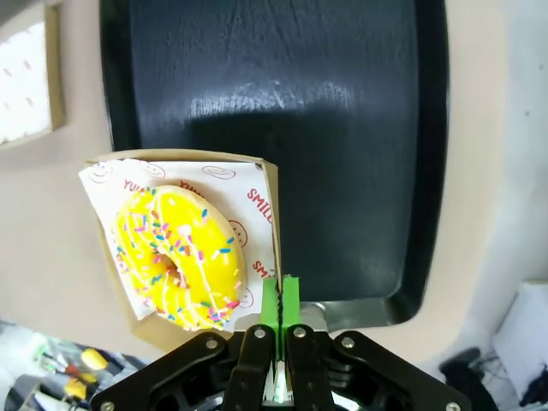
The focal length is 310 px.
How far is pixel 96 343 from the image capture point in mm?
412

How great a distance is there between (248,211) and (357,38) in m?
0.173

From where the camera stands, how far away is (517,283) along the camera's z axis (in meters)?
1.267

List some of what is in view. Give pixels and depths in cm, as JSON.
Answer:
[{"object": "box", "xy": [270, 223], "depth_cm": 16.1}]

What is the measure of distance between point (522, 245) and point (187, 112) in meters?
1.618

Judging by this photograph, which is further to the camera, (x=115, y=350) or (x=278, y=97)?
(x=115, y=350)

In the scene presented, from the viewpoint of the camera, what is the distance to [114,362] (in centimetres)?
63.9

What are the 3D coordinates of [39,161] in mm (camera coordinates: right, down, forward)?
(-282, -61, 294)

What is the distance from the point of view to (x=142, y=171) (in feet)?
0.531

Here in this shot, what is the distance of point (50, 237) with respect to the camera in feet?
1.103

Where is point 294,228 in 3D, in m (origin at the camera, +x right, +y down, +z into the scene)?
(0.018, 0.015, 0.290)

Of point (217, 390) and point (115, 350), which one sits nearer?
point (217, 390)

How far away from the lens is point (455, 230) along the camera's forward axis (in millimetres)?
281

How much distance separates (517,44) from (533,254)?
103.1cm

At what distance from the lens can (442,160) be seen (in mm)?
227

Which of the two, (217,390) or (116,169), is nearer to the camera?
(217,390)

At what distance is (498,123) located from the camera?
0.766 feet

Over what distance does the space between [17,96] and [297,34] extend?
1.070 feet
